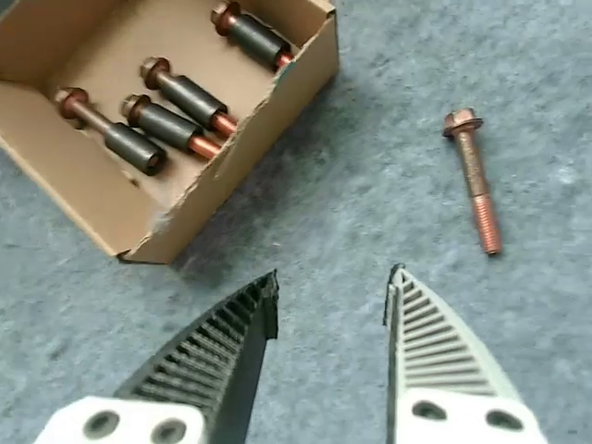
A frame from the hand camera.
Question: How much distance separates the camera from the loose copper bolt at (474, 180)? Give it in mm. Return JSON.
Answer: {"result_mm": 212}

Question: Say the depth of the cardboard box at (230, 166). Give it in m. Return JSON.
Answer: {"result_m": 0.21}

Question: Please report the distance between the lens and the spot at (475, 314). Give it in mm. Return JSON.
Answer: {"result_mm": 210}

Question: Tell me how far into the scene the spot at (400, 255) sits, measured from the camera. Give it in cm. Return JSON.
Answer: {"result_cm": 22}

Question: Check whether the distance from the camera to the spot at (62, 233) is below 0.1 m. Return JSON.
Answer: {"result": false}

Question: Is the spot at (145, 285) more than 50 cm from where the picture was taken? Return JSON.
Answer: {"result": false}

